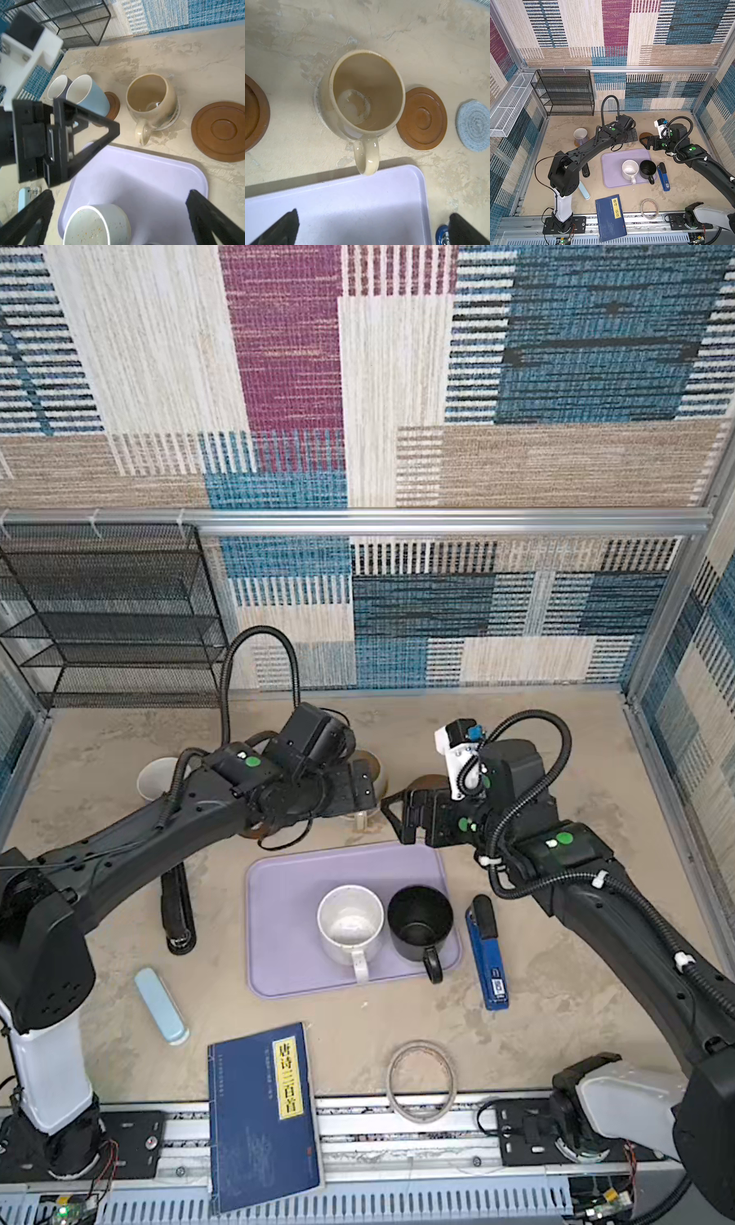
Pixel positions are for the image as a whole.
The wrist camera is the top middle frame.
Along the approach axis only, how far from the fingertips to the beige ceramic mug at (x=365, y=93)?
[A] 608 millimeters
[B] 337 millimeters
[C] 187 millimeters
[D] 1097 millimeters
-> [C] 187 millimeters
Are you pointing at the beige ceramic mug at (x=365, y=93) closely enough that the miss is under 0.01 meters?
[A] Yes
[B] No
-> [B] No
